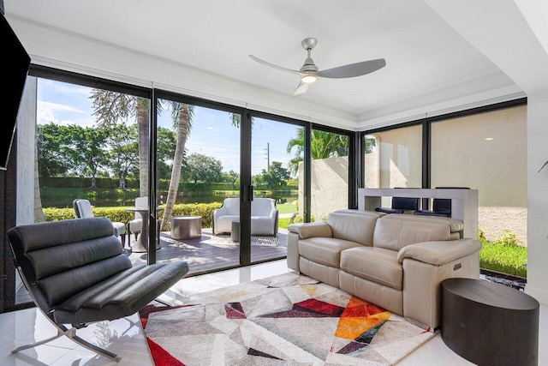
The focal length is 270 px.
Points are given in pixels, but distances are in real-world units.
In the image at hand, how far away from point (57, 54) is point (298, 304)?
3368 mm

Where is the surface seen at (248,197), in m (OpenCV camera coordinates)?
(-0.37, 0.21, 3.93)

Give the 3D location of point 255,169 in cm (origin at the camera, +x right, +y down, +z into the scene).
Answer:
(-28, -21, 407)

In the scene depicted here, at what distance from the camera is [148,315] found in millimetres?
2383

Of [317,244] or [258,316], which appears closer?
[258,316]

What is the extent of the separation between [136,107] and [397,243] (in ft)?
11.0

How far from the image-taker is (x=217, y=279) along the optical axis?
336cm

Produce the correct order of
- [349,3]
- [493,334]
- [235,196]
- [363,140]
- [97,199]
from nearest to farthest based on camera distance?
[493,334], [349,3], [97,199], [235,196], [363,140]

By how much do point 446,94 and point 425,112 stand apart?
366 mm

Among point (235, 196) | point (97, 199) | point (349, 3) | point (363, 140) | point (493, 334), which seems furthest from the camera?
point (363, 140)

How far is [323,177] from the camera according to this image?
499 centimetres

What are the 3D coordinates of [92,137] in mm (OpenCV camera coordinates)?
(-1967, -491, 2904)

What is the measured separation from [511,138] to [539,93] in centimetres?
84

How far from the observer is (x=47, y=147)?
106 inches

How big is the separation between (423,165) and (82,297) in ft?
15.2

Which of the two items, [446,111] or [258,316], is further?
[446,111]

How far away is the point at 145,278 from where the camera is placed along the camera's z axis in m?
2.12

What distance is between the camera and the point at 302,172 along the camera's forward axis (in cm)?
468

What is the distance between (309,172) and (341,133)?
124 cm

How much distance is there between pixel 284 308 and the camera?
2512 millimetres

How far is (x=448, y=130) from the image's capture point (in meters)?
4.11

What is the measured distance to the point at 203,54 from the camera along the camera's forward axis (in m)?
3.09
